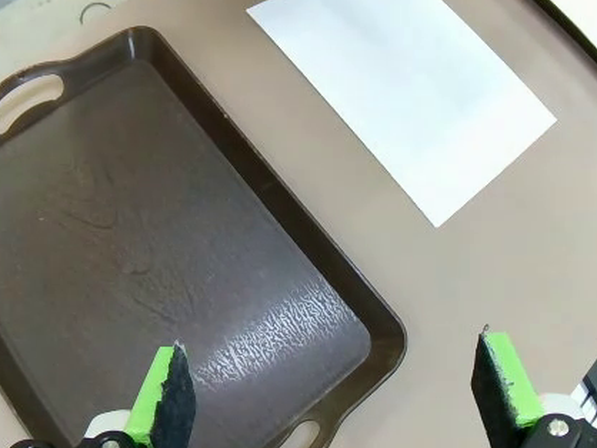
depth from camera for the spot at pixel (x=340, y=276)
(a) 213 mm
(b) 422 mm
b
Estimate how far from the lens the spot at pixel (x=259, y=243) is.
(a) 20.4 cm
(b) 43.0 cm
b
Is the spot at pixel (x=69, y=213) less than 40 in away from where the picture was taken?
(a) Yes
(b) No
a
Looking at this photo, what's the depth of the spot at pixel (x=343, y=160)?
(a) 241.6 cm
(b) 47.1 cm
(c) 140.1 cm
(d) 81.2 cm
b
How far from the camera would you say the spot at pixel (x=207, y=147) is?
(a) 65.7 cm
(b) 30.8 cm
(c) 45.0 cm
c
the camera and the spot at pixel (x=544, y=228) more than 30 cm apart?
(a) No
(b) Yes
b
